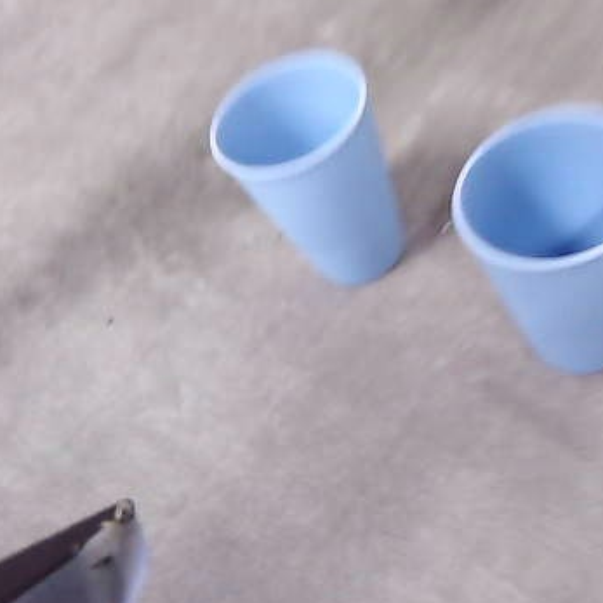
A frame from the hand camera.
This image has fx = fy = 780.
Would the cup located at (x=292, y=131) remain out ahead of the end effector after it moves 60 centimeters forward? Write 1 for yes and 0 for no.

0

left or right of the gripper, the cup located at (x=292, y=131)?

left

